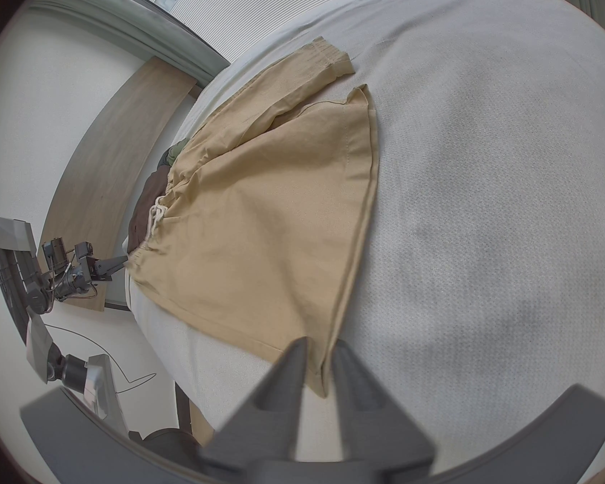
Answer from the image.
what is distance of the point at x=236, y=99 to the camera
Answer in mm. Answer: Depth: 287 mm.
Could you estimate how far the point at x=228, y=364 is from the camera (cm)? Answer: Somewhere near 15.4 cm.
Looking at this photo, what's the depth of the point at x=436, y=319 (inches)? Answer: Looks like 2.9 in.
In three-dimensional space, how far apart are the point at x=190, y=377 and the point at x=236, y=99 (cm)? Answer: Straight line: 44.8 cm.
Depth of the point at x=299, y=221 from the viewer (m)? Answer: That's 0.138 m.
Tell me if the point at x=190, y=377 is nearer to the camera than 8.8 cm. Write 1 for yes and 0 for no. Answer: 0
